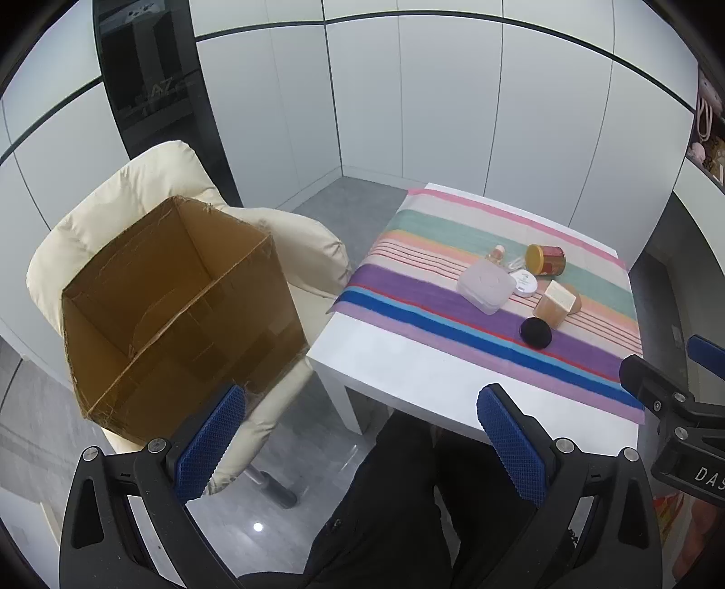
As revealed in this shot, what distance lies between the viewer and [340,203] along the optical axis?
4.783ft

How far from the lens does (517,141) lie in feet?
3.034

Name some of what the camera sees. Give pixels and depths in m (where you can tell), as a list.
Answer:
- bench (408, 367): 0.357 m
- cardboard box (181, 308)
- cream chair (150, 181): 0.445 m

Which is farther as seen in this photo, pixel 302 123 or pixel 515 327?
pixel 302 123

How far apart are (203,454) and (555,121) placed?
1.358 metres

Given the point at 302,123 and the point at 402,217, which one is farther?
the point at 302,123

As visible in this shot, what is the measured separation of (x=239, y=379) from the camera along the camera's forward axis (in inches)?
12.41

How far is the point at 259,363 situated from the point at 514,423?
1.053 feet

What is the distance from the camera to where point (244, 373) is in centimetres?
31.8

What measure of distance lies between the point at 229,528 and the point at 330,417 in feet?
1.582

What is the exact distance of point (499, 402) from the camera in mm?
90

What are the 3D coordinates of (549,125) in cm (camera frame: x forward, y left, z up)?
(77.4, -79.0, 75.6)

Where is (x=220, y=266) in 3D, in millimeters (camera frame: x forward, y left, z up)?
(453, 251, 71)

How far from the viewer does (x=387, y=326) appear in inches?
15.67

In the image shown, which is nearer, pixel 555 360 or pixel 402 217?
pixel 555 360

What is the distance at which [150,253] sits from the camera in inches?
15.49

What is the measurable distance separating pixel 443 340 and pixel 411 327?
0.050 meters

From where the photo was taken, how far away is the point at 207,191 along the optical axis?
53.1 cm
